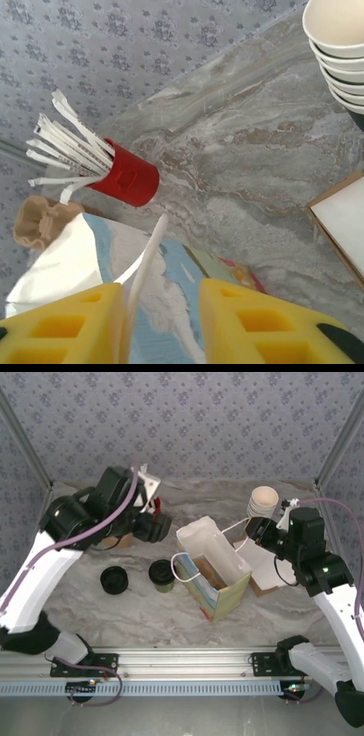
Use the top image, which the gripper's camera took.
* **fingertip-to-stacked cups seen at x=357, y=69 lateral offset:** 152 mm to the right
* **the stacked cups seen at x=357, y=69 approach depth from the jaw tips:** 168 mm
